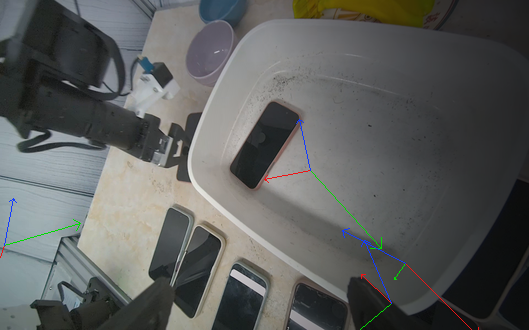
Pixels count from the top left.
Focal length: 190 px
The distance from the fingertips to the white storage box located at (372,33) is 27.9 cm.
